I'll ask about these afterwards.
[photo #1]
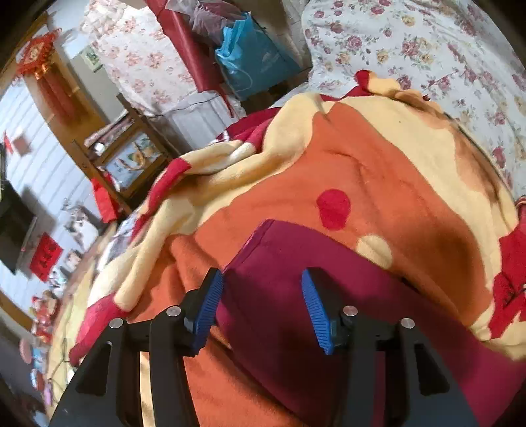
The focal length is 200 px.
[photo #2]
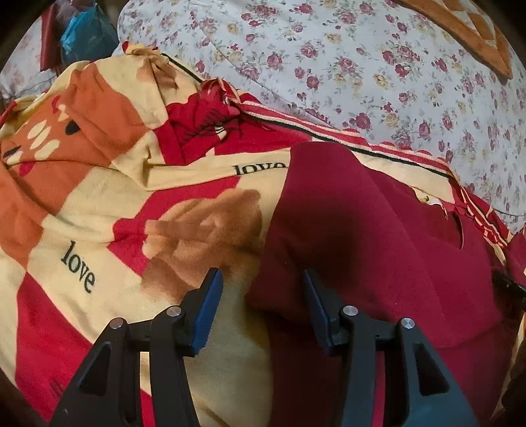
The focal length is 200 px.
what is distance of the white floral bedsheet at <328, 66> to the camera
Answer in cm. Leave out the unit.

22.9

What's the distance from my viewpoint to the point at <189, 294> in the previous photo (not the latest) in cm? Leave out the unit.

9.1

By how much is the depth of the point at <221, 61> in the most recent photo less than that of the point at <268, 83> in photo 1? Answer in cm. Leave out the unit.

25.0

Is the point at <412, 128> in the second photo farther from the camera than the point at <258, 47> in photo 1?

no

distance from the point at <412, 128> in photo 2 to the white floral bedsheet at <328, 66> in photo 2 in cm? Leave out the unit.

16.3

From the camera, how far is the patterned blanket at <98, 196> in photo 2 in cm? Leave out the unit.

15.5

